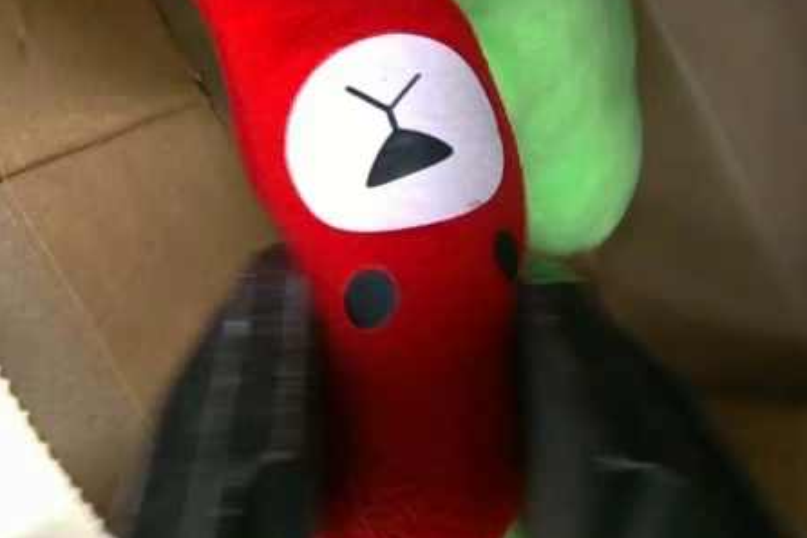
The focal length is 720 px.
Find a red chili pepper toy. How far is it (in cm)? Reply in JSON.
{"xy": [382, 201], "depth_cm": 7.8}
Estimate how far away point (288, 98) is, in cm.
8.3
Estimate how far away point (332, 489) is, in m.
0.078
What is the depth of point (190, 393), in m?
0.068
